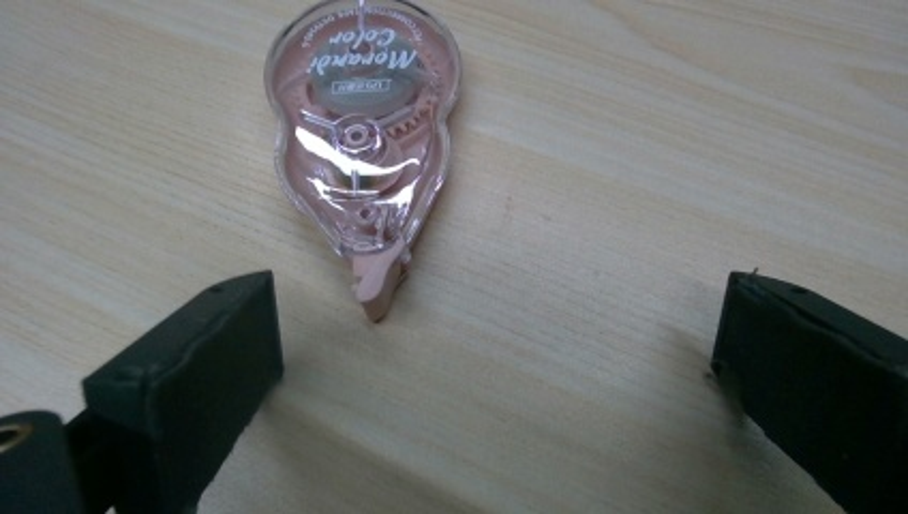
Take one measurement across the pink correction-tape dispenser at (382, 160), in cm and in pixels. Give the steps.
Real size ~ 4.2 cm
Edges: (277, 160), (448, 160)
Size in pixels = 448 - 277 = 171 px
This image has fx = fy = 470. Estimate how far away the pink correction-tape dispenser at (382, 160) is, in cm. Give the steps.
Depth = focal length * real size / size in pixels = 470 * 4.2 / 171 = 11.5 cm
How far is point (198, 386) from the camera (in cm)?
6.1
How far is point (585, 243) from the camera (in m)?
0.115
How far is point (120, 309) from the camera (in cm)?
10.8
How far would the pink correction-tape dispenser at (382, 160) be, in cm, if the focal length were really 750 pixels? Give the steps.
Depth = focal length * real size / size in pixels = 750 * 4.2 / 171 = 18.4 cm
